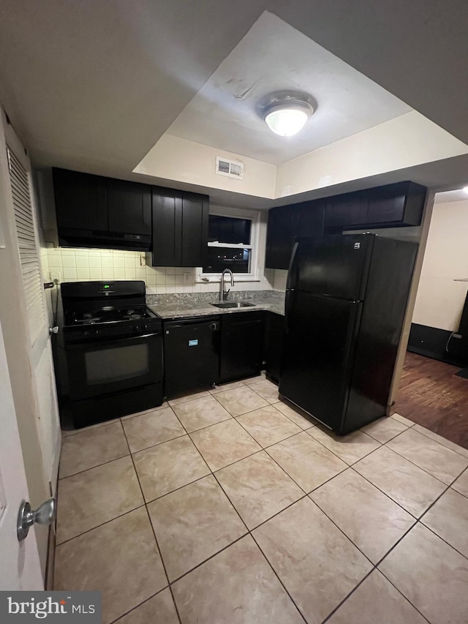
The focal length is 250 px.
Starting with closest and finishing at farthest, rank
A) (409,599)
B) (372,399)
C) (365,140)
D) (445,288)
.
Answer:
(409,599), (365,140), (372,399), (445,288)

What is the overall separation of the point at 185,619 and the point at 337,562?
78cm

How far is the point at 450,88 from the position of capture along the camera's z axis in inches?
40.8

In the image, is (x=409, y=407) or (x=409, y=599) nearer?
(x=409, y=599)

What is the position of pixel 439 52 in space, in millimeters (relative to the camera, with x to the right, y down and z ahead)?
(706, -890, 868)

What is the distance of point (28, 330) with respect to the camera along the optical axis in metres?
1.19

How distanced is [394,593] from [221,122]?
302 cm

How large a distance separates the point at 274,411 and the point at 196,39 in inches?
104

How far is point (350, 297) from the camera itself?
1983 millimetres

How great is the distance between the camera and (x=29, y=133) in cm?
148

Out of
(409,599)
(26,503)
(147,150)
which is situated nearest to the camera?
(26,503)

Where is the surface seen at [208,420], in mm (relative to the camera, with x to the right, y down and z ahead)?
(-246, 1025, 2396)

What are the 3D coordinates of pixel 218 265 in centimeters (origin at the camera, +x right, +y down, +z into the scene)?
(-21, -63, 341)

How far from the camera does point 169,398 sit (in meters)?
2.72

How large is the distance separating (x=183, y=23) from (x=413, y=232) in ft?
7.64

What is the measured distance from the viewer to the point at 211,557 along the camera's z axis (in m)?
1.31

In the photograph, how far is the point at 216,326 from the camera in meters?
2.79

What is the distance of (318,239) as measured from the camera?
221 cm

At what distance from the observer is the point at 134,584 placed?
1202mm

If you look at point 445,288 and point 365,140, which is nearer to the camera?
point 365,140

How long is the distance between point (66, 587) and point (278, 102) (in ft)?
9.48

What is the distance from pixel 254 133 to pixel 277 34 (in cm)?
94

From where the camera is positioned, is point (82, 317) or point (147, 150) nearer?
point (147, 150)
